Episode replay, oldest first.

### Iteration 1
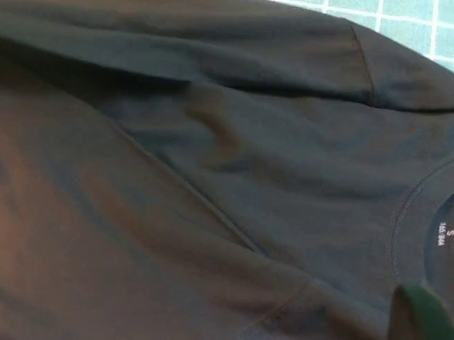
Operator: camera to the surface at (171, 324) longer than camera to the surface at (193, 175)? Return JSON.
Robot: {"result": false}

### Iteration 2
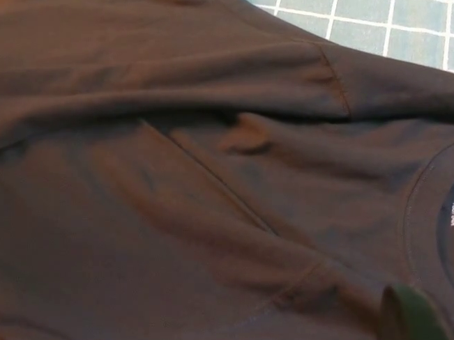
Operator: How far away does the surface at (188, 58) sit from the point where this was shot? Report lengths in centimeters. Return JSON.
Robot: {"result_cm": 51.5}
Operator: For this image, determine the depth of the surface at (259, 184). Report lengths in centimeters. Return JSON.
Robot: {"result_cm": 46.6}

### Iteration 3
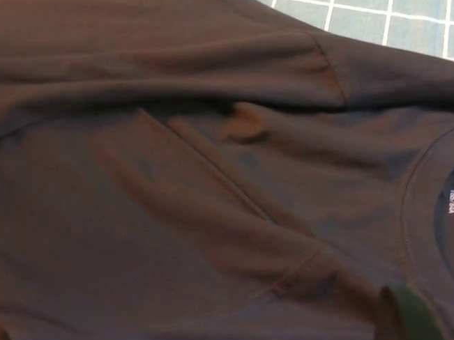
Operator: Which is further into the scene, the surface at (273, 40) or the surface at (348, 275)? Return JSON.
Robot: {"result": "surface at (273, 40)"}
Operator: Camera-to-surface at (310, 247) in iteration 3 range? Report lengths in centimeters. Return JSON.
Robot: {"result_cm": 43.1}
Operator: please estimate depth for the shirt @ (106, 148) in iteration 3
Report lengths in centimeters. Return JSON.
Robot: {"result_cm": 47.1}
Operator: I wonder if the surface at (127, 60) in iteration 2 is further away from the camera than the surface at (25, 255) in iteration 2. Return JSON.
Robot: {"result": true}
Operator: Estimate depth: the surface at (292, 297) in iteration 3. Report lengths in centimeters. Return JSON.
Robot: {"result_cm": 41.6}
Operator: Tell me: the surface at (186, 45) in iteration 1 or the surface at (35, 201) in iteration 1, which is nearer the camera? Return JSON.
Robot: {"result": "surface at (35, 201) in iteration 1"}
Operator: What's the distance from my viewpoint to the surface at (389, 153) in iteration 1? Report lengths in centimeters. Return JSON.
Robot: {"result_cm": 49.4}
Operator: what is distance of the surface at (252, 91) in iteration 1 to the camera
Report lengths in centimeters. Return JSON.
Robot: {"result_cm": 53.1}
